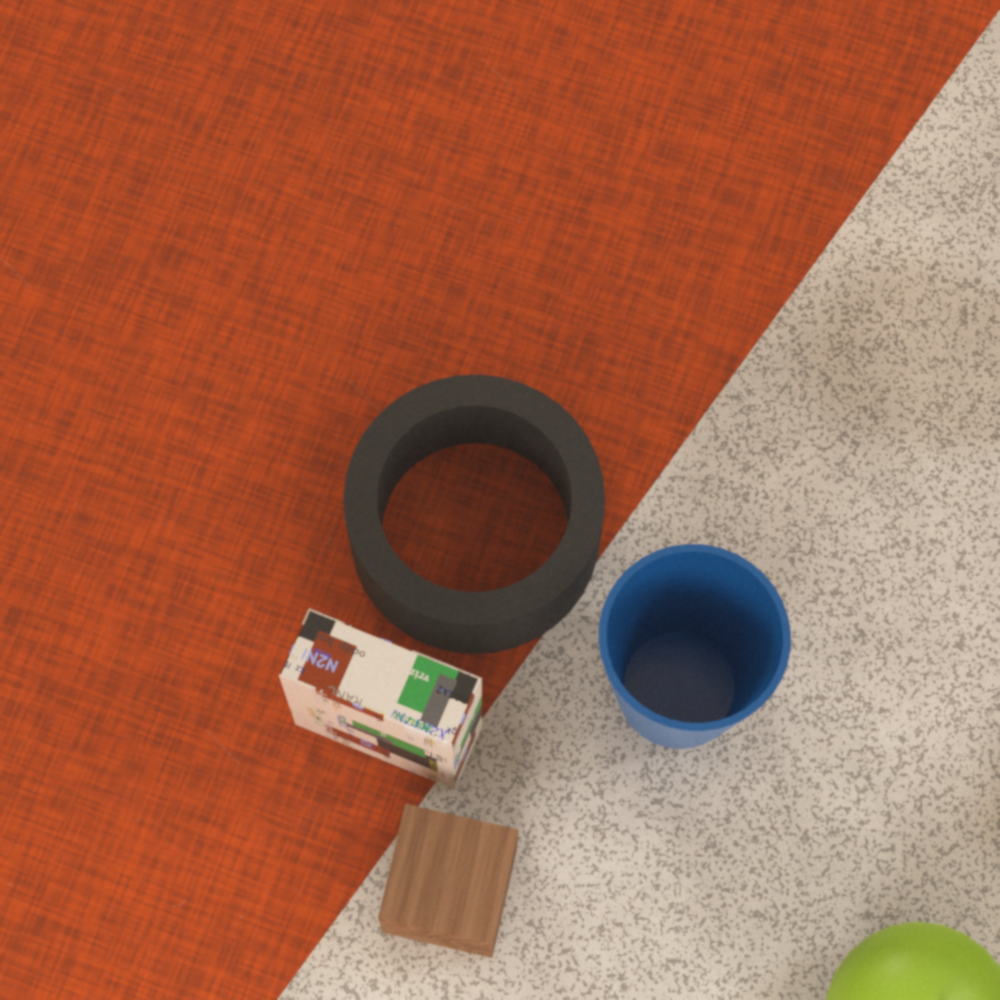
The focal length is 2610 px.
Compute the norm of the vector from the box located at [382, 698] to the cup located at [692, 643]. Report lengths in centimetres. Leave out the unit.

15.2

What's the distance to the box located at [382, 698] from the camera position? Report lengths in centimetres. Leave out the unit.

95.4

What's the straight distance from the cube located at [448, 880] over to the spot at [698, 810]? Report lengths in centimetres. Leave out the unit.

11.3

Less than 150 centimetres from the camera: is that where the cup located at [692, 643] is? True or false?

true

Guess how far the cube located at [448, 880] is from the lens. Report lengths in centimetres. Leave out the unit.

97.8

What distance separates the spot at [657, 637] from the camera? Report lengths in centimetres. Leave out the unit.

104.7

